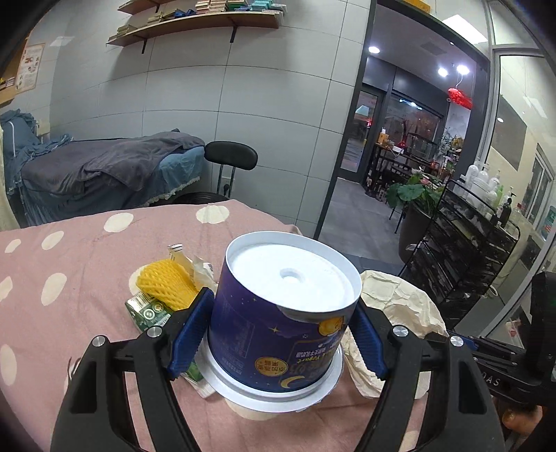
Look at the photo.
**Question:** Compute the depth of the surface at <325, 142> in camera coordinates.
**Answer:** That's 111.1 centimeters.

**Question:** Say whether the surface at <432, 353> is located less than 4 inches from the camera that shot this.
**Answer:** Yep

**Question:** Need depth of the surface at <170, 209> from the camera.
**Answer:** The depth is 40.1 centimeters.

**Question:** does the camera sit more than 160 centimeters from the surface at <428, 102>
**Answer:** Yep

